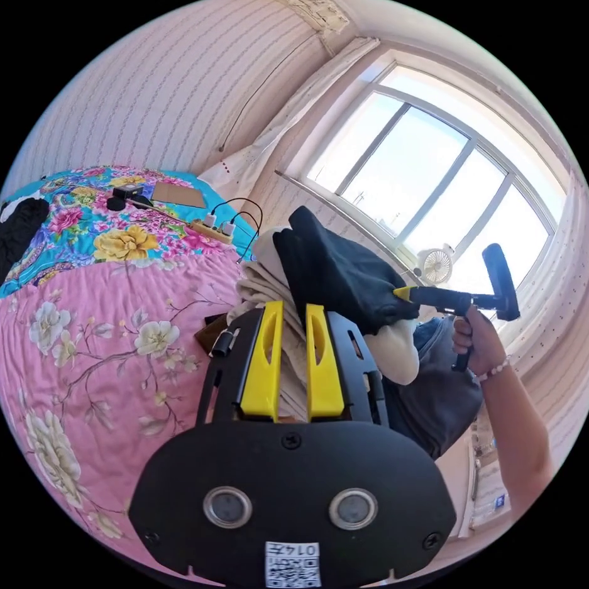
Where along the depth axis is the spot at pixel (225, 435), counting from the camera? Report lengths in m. Estimated at 0.044 metres.
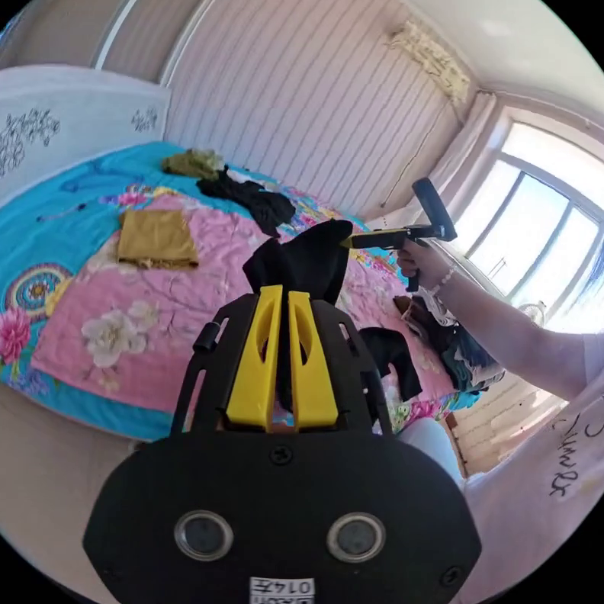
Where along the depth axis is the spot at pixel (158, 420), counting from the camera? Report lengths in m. Estimated at 0.356 metres.
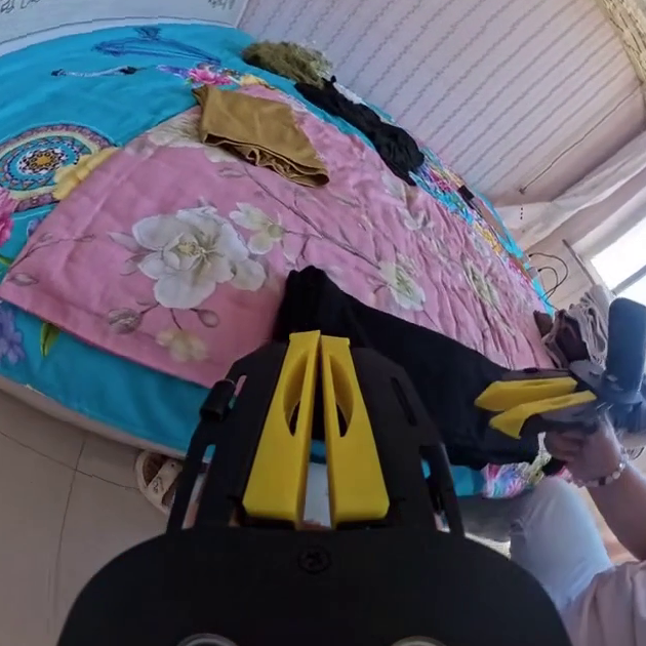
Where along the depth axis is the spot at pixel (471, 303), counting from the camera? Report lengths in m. Estimated at 0.703 metres.
